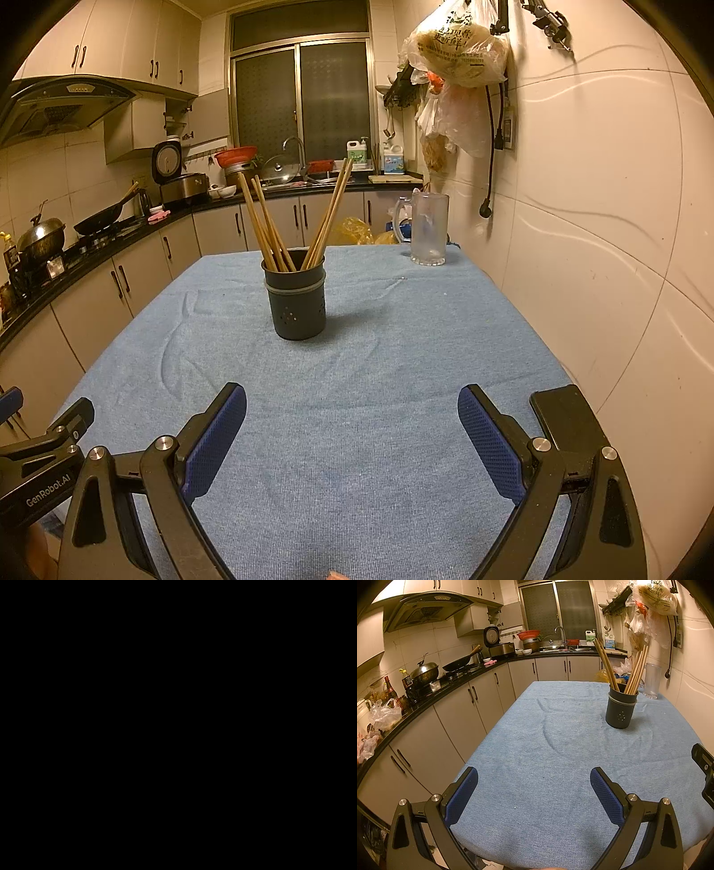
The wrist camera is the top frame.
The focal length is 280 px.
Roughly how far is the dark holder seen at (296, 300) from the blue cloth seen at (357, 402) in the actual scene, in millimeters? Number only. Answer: 141
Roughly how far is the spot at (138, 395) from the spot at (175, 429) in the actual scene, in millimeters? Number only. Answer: 91
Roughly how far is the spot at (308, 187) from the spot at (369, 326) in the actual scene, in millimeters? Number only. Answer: 1290
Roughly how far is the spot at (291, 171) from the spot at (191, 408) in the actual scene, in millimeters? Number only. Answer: 2016
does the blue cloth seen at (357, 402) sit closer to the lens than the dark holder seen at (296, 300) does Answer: yes
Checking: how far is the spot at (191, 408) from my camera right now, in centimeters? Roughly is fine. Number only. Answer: 25
